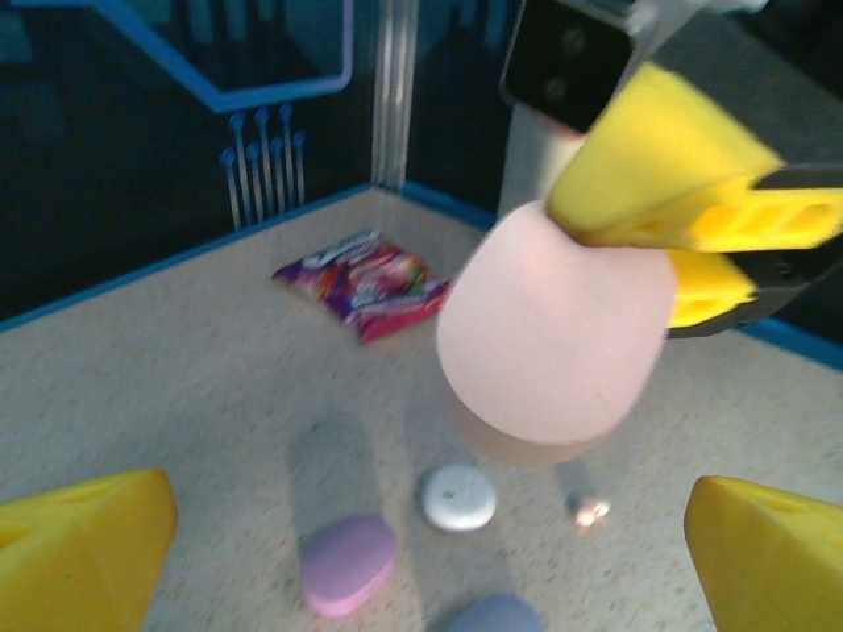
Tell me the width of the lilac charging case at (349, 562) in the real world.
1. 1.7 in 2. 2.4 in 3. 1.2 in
1.
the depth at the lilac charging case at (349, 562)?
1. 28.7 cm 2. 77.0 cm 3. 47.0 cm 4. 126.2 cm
1.
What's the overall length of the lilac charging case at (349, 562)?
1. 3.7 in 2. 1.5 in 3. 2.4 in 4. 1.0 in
3.
